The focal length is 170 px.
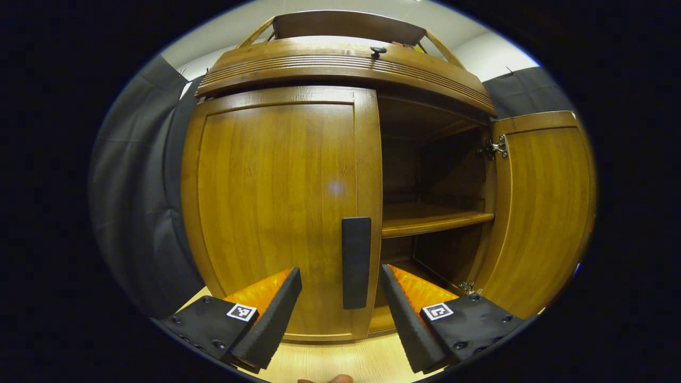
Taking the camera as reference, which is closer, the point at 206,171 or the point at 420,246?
the point at 206,171

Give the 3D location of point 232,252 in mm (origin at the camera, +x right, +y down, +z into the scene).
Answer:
(-141, 88, 179)

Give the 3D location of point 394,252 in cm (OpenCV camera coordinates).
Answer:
(19.5, 23.8, 55.4)

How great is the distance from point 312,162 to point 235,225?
0.129 metres

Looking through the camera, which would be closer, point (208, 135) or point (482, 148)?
point (208, 135)

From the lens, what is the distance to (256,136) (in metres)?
0.176

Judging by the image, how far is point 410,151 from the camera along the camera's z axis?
525 mm

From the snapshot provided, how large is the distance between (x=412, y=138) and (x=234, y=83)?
51.9 cm

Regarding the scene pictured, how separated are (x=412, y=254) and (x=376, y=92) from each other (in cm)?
59.5

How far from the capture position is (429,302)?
2.95 inches

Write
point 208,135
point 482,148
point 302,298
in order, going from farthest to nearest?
point 482,148 → point 302,298 → point 208,135

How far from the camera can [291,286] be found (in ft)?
0.386

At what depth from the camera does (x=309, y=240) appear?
193 mm

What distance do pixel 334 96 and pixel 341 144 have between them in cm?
7.5

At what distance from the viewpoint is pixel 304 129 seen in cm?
18.4

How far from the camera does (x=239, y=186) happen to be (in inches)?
6.98

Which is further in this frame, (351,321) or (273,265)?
(351,321)

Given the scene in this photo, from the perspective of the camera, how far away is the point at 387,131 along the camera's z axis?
0.442m

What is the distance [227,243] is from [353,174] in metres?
0.190

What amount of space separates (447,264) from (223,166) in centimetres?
55.7

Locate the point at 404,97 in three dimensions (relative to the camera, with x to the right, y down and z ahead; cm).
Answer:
(9.5, -16.2, 20.0)

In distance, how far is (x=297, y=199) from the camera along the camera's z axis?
0.620ft

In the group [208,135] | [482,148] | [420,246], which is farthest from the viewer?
[420,246]
